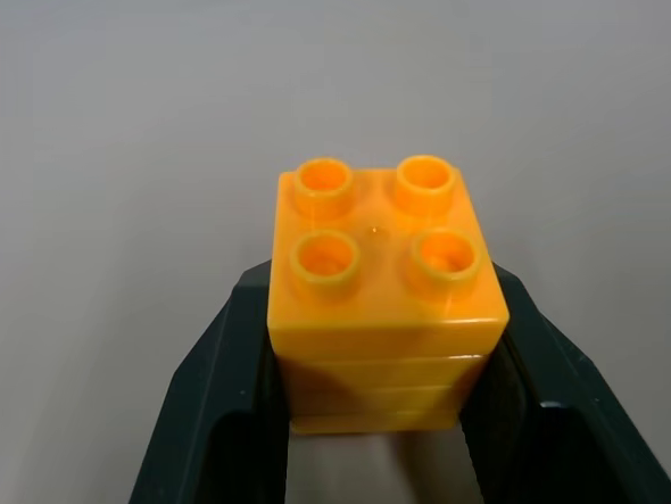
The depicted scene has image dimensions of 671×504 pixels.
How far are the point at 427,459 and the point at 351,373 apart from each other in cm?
2.7

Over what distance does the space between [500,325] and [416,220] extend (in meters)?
0.02

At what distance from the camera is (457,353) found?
0.07 m

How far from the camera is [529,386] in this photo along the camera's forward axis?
2.33 inches

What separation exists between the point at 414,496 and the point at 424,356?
31mm

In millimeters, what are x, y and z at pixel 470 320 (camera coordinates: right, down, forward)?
(18, 9, 61)

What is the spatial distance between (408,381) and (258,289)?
2.8 centimetres

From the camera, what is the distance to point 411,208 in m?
0.07

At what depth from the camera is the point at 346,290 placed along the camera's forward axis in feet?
0.20

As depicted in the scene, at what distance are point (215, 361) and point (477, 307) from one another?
1.43 inches

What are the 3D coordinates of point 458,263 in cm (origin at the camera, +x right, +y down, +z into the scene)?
(1.8, 0.2, 6.6)

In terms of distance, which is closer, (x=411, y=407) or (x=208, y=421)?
(x=208, y=421)

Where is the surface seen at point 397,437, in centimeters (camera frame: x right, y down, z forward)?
(1.1, 3.4, 8.4)

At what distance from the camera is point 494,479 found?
67 millimetres

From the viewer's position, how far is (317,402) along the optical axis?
0.07m

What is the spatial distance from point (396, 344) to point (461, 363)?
1.2cm

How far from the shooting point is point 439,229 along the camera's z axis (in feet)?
0.22

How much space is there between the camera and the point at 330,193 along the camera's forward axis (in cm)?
7.0

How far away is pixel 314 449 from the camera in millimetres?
83
